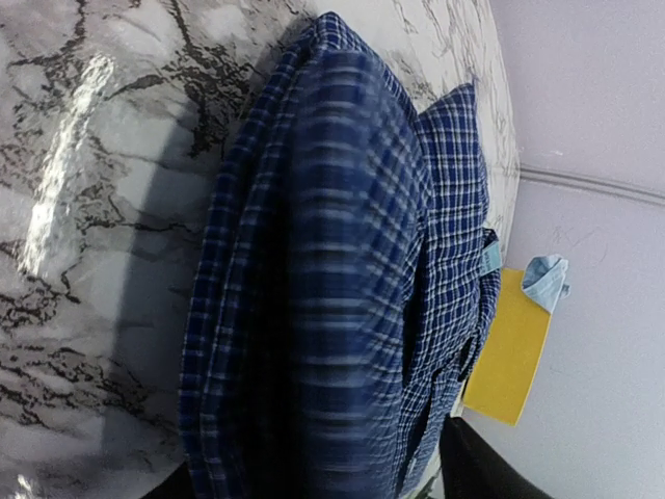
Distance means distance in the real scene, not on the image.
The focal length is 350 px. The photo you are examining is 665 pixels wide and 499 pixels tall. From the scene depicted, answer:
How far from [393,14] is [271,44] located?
0.299 ft

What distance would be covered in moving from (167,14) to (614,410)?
933 mm

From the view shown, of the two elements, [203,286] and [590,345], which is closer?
[203,286]

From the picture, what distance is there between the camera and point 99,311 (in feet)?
0.222

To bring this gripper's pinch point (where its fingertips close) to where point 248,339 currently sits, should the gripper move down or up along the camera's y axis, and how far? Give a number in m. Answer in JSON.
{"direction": "up", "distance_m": 0.037}

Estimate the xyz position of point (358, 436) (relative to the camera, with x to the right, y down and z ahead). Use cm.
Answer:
(0.4, 3.3, 5.9)

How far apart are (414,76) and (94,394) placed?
0.666ft

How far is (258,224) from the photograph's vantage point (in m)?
0.067

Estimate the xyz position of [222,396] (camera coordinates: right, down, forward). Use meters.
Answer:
(-0.023, 0.027, 0.062)

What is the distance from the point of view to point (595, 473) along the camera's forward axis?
550mm

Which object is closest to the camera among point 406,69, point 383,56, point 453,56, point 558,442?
point 383,56

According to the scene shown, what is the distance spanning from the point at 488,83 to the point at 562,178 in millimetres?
537

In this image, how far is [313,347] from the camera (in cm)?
6.1

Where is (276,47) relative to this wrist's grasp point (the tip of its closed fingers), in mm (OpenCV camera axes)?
(-20, -118, 2)

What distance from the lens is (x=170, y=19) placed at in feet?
0.213

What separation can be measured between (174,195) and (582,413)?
880 mm

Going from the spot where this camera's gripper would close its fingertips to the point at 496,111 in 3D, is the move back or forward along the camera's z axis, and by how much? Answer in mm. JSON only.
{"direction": "forward", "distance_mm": 298}

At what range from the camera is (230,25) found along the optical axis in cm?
7.9

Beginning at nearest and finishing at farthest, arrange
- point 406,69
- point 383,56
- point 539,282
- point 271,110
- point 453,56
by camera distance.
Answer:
1. point 271,110
2. point 383,56
3. point 406,69
4. point 453,56
5. point 539,282

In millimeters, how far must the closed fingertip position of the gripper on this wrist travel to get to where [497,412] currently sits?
586

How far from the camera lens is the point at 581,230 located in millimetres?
705

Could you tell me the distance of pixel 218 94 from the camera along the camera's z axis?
0.274 feet

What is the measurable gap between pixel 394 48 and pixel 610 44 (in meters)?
0.409

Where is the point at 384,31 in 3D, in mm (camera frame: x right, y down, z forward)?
(22, -108, 144)

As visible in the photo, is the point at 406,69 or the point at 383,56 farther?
the point at 406,69

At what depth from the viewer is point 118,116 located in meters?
0.063

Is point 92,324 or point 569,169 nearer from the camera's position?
point 92,324
